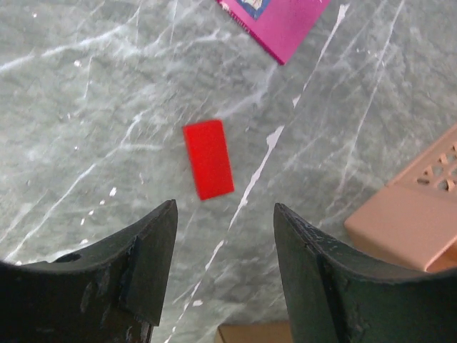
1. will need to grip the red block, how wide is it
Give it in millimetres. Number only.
29
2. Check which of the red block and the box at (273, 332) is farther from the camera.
box
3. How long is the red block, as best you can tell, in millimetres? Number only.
58
